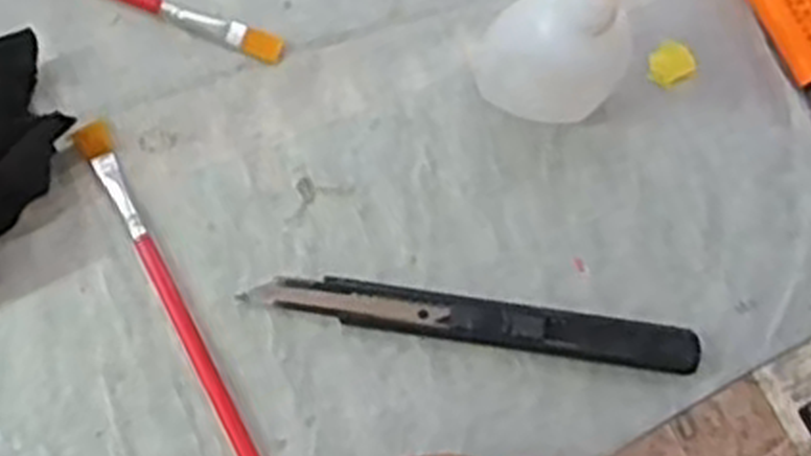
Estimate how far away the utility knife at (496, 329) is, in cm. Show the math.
Opposite edges: (254, 290), (701, 355)
True size across the view ≈ 14.8 cm
Size in the image = √((701 - 254)² + (355 - 290)²) = 452 px
Focal length ≈ 1130 px
Depth = focal length × true size / size in the image = 1130 × 14.8 / 452 = 37.0 cm
